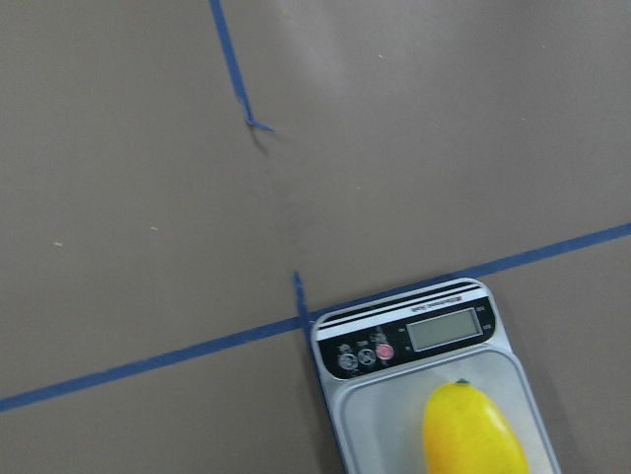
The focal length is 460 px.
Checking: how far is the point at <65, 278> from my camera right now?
37.5 cm

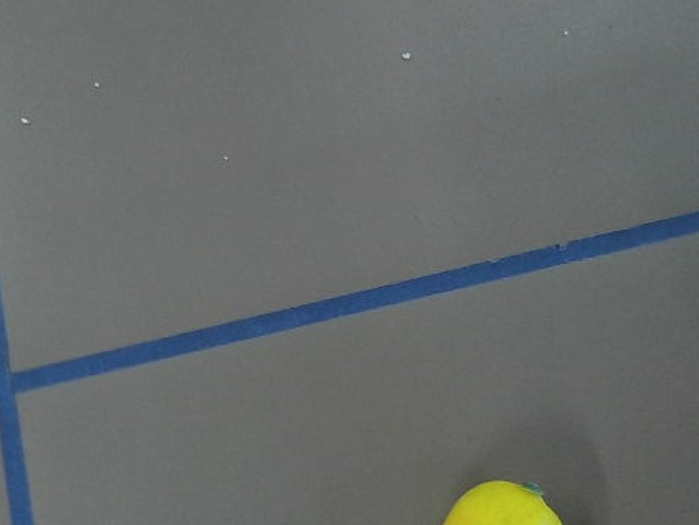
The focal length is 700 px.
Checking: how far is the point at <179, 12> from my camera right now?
35.2 cm

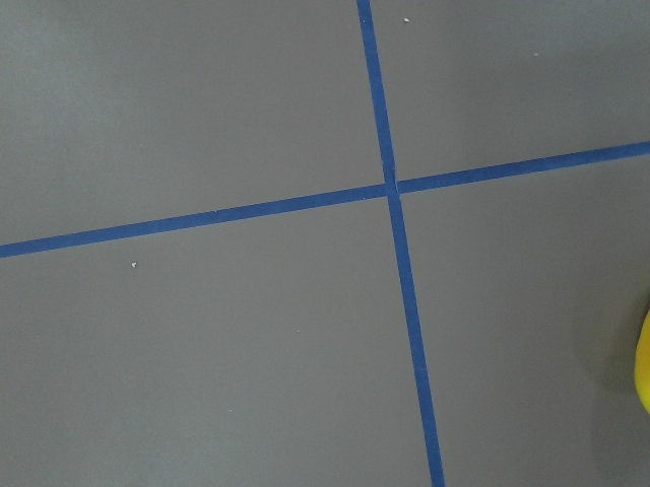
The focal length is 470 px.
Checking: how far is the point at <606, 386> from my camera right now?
35.8 cm

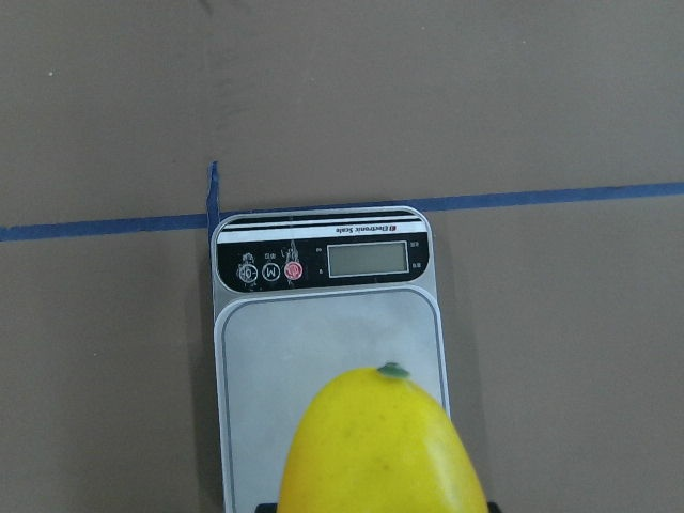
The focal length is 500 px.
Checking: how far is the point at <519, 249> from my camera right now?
36.7 cm

